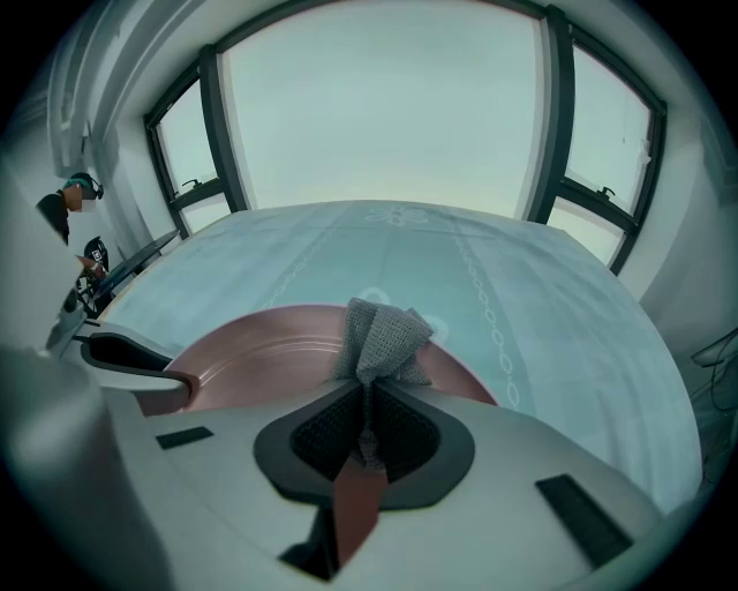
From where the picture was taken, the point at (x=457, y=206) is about 76.5 cm away.
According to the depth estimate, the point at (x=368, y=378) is 10.2 cm from the camera.
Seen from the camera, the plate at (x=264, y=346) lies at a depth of 13.3 cm.
